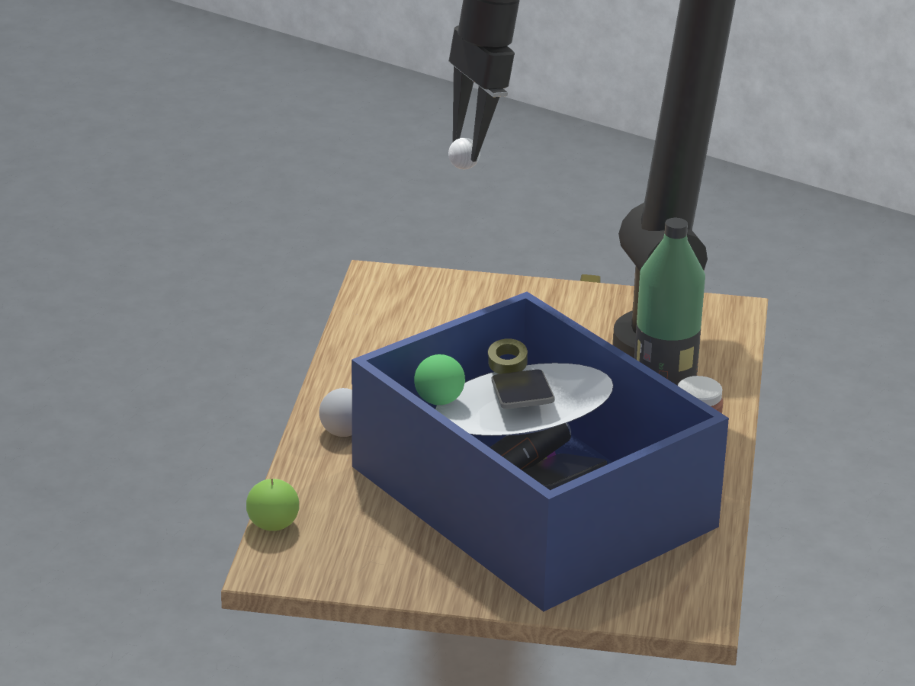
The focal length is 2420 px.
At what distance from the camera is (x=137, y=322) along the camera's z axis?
537.8 centimetres

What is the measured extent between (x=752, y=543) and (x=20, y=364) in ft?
5.36

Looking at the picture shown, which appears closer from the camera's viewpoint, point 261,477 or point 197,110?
point 261,477

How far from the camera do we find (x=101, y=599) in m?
4.51

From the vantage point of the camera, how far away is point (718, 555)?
122.39 inches

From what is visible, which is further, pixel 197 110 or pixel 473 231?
pixel 197 110

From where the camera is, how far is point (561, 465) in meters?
3.16

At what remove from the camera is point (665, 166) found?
3362 millimetres

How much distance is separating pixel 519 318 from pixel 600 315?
12.47 inches

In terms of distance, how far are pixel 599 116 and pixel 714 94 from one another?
2962mm

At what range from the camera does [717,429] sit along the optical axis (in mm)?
3068

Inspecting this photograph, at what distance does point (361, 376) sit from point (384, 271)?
57.2cm

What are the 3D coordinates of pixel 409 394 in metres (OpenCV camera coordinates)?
(-0.061, 0.066, 3.107)

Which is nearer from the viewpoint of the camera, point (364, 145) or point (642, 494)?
point (642, 494)

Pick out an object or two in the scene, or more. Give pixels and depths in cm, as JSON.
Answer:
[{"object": "bottle", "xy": [670, 306], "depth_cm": 323.7}]

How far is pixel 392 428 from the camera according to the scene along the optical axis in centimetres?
315.0

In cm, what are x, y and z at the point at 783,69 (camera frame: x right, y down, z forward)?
(79.5, -66.7, 590.5)

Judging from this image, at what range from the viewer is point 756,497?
4.84m
